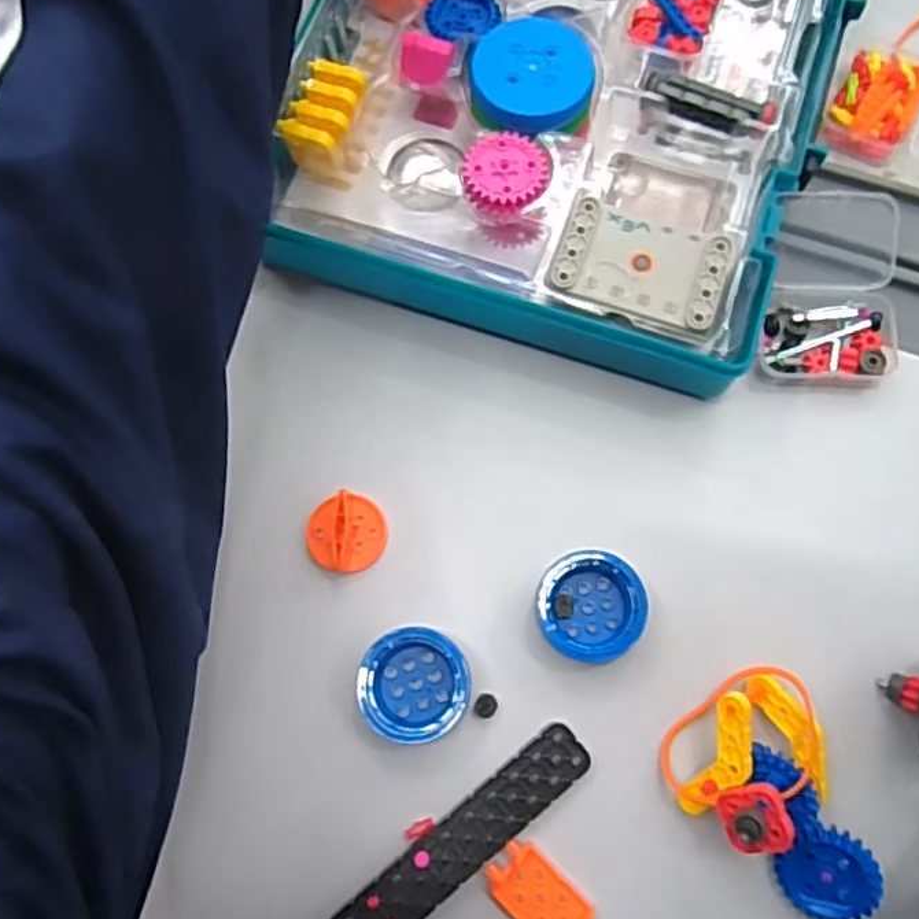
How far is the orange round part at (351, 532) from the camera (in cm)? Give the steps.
Endpoints: (345, 489), (345, 575)
Actual size: about 4.0 cm
Size in pixels = 575 - 489 = 86 px
Focal length: about 770 px
Depth = focal length * actual size / size in pixels = 770 * 4.0 / 86 = 35.8 cm
